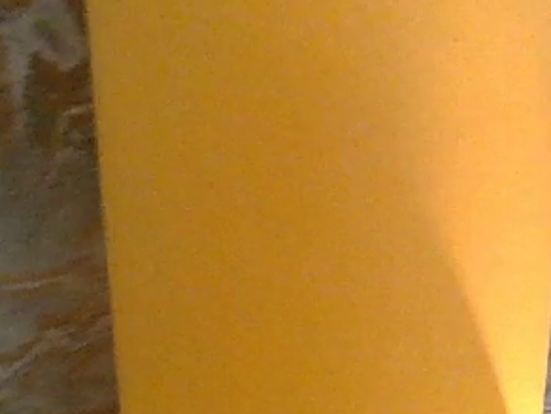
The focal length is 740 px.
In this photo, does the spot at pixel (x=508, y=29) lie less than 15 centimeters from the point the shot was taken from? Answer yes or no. yes
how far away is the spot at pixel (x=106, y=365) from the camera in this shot 8.7 centimeters
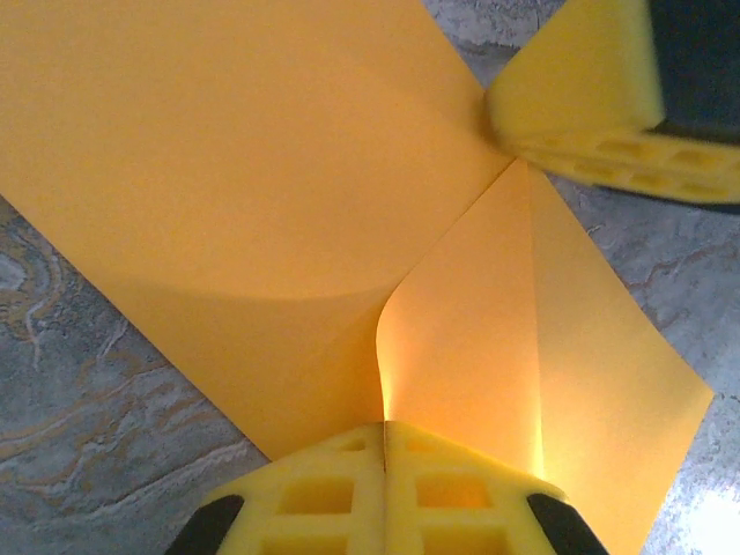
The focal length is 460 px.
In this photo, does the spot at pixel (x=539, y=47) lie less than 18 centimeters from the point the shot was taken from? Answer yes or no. yes
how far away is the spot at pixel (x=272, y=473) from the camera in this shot 7.0 centimeters
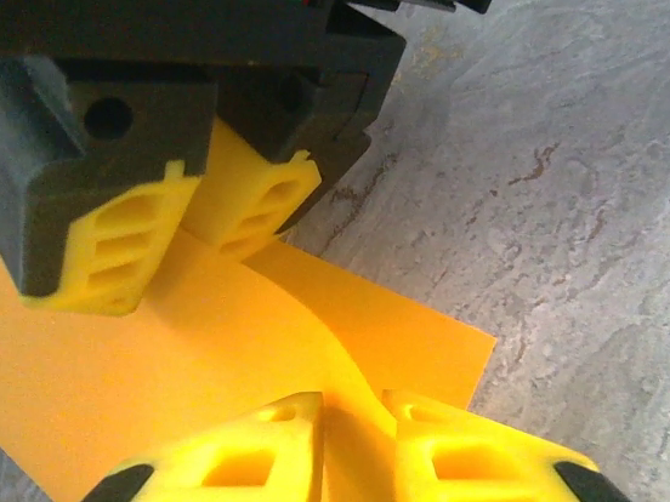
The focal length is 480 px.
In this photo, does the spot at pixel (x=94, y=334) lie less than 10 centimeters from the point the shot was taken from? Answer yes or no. no
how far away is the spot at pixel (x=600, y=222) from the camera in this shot 11.4 centimeters
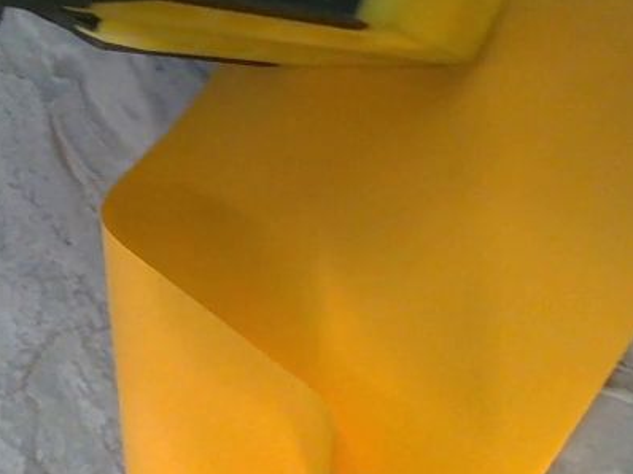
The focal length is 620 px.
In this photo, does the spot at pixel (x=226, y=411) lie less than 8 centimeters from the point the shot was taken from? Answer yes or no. no
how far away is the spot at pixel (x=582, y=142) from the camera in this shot 9.6 centimeters
